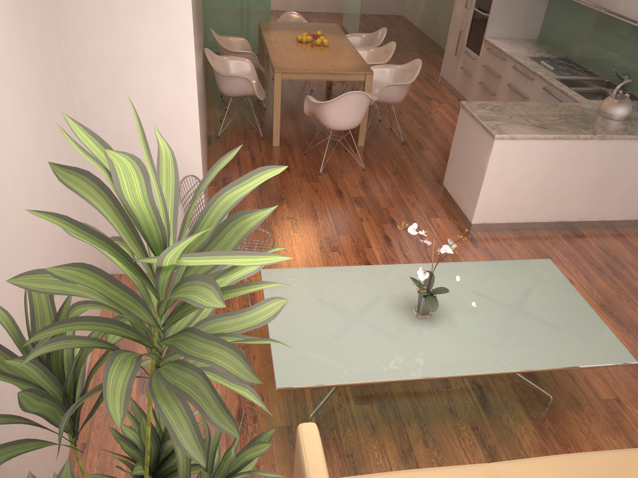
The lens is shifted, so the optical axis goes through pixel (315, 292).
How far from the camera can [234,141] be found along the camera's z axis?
6.02 meters

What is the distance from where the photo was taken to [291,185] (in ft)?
17.4

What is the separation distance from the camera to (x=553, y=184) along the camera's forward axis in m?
4.65

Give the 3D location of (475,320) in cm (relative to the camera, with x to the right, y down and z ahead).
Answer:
(87, 16, 300)

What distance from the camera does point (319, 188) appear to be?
529 cm

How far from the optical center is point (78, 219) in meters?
3.22

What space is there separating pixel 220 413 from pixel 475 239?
13.0 ft

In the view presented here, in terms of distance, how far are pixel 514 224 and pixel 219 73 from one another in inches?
129

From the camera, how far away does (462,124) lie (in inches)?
191

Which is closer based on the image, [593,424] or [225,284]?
[225,284]

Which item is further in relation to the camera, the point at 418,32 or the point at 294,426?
the point at 418,32

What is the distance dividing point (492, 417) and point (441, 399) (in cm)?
30

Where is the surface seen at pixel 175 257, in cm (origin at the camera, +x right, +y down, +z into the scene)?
(-28, -7, 110)

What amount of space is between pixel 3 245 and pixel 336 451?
1.86 m

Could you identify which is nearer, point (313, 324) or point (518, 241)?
point (313, 324)

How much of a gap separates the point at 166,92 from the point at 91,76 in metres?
0.42

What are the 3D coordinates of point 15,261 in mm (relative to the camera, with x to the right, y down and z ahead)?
(-1202, -123, 2209)

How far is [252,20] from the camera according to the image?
330 inches

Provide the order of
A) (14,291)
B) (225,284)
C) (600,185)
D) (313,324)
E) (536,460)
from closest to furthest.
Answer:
(225,284) < (14,291) < (536,460) < (313,324) < (600,185)

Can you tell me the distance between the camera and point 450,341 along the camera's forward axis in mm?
2850

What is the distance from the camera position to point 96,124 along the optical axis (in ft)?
10.9

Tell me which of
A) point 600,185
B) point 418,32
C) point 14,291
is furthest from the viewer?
point 418,32

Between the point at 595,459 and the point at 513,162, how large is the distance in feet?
8.83
